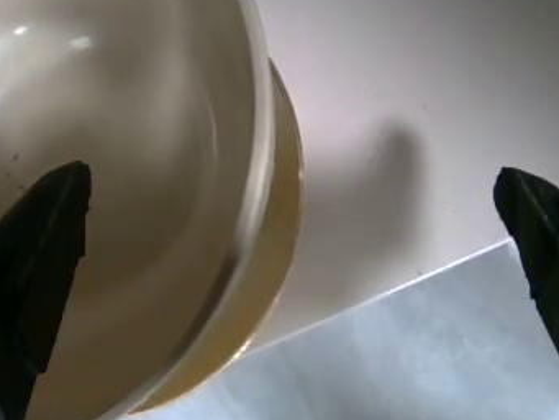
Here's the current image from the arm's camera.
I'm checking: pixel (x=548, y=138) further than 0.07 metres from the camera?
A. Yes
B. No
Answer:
A
